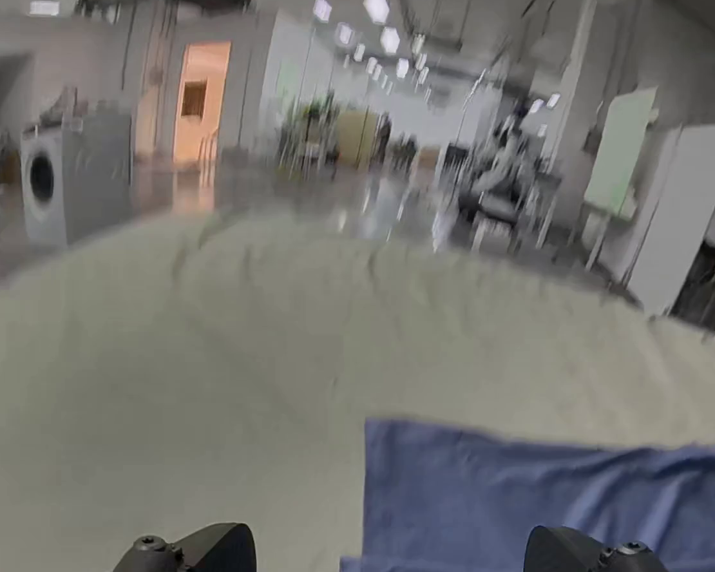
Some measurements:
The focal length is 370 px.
estimated depth of the point at column 596, row 105 ... 460.3 cm
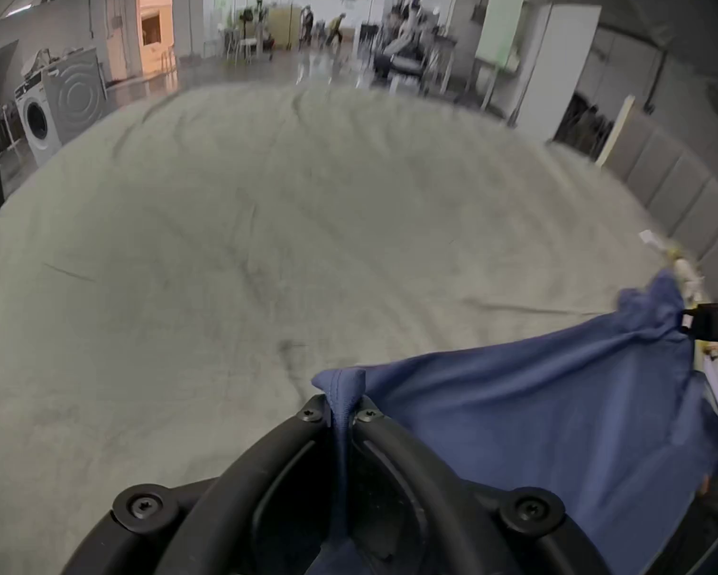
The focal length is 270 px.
estimated depth of the point at column 272, row 217 ... 26.2 cm
